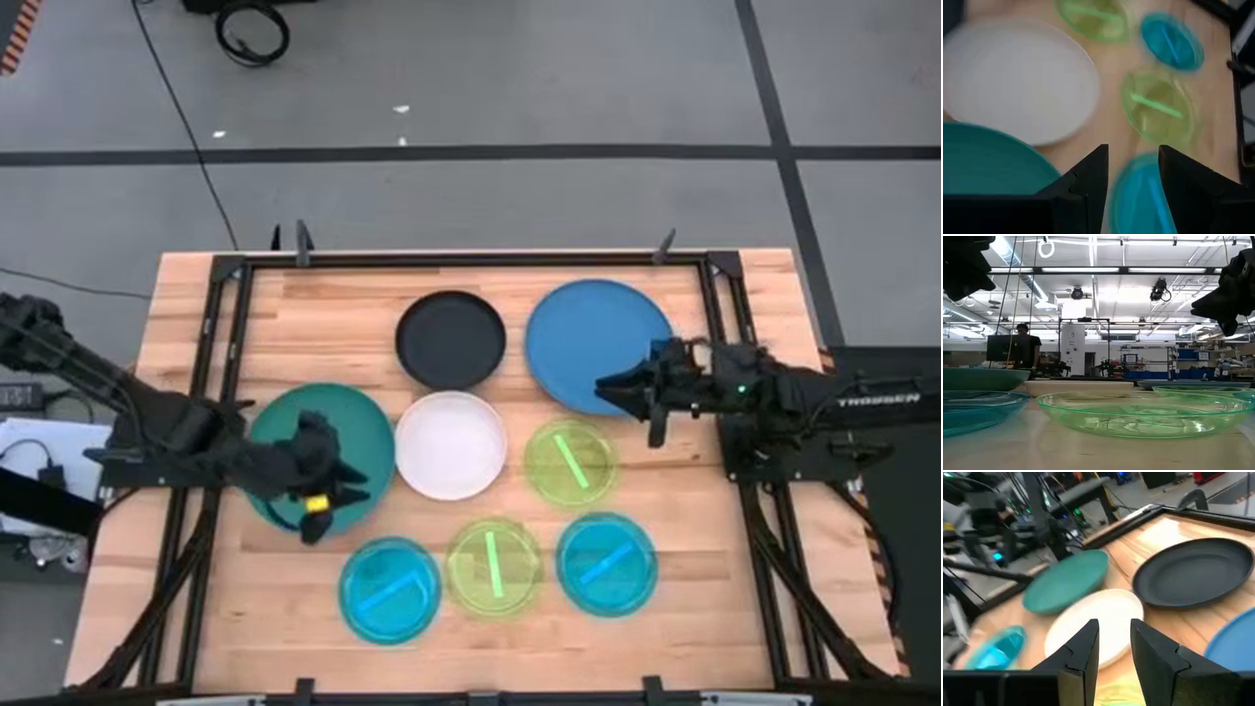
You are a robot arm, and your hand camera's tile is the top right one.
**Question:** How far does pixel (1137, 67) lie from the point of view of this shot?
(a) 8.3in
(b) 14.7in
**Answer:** b

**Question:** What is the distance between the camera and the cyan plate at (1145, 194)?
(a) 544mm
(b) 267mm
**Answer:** b

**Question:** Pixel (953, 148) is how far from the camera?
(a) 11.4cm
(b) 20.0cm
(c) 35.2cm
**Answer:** b

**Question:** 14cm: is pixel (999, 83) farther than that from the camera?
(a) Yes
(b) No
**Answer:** a

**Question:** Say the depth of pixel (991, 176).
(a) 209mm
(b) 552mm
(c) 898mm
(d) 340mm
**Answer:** a

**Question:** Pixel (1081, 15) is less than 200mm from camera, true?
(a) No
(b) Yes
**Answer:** a

